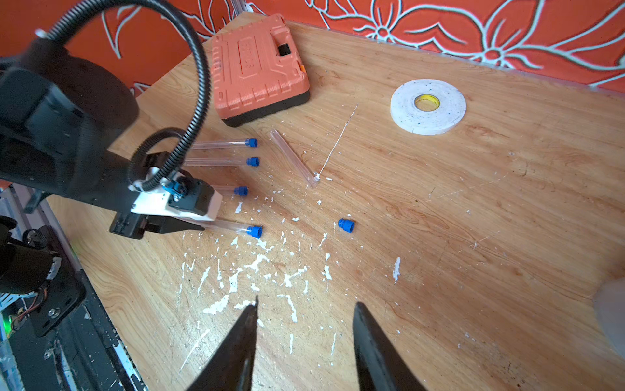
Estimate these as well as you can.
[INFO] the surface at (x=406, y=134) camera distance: 38.2cm
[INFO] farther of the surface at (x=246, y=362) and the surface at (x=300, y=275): the surface at (x=300, y=275)
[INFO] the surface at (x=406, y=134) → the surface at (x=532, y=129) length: 18.8cm
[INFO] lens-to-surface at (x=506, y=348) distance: 23.1cm
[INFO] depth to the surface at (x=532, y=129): 34.7cm
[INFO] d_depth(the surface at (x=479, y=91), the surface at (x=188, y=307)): 9.5cm
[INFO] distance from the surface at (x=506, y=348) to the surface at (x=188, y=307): 38.4cm
